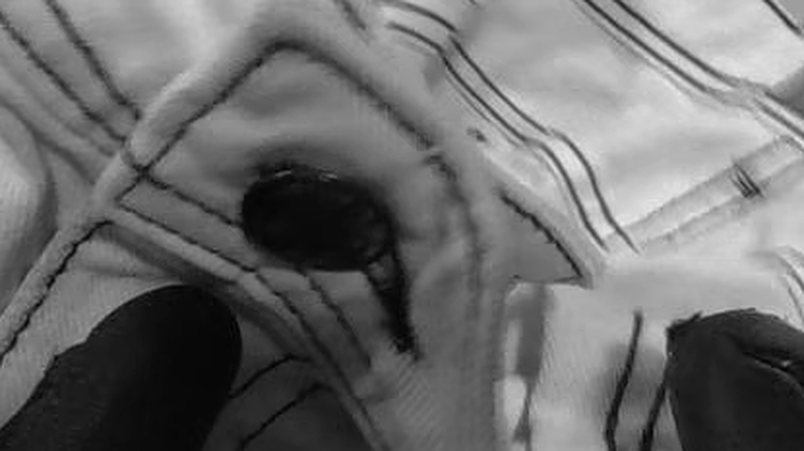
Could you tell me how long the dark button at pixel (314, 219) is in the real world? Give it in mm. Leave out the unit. 15
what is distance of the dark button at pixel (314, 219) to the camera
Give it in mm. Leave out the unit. 79
